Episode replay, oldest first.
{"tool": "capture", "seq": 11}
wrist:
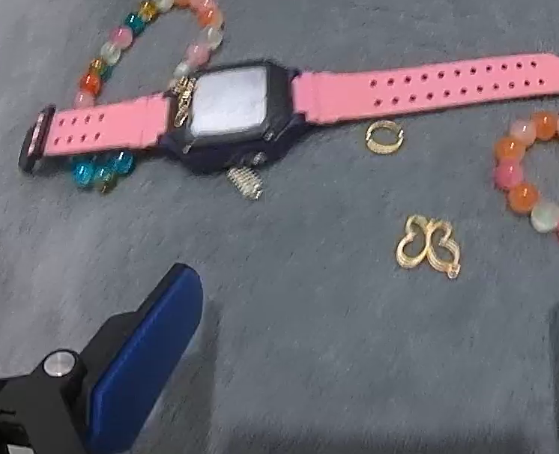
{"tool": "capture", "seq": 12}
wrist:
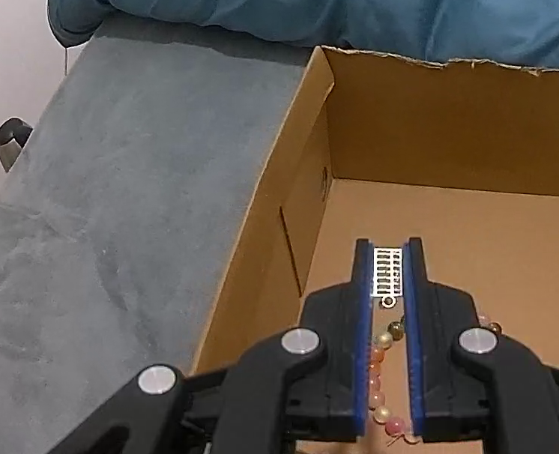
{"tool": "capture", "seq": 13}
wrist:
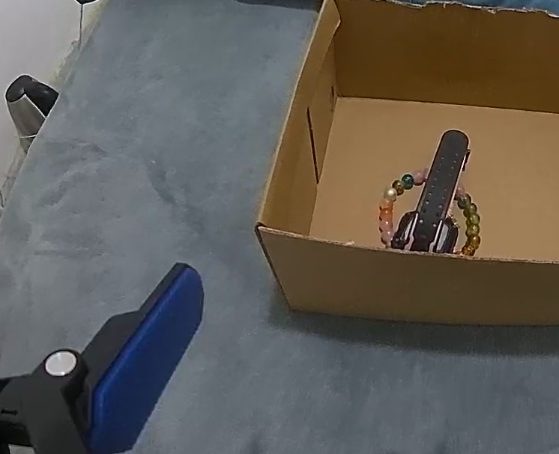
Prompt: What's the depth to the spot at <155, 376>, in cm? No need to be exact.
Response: Approximately 10 centimetres.

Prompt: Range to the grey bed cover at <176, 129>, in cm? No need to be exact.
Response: Approximately 43 centimetres.

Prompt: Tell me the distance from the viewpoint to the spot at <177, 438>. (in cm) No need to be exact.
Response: Approximately 28 centimetres.

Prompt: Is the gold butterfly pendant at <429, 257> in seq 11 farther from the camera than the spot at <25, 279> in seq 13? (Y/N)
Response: N.

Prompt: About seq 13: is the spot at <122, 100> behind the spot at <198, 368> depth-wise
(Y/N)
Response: Y.

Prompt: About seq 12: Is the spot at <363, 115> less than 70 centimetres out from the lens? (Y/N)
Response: Y.

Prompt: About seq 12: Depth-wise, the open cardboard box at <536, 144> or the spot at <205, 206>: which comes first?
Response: The open cardboard box at <536, 144>.

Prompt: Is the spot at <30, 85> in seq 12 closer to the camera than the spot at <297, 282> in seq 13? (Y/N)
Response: N.

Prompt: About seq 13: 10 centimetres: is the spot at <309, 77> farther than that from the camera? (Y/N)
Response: Y.

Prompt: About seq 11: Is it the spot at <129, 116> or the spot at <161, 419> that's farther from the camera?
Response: The spot at <129, 116>.

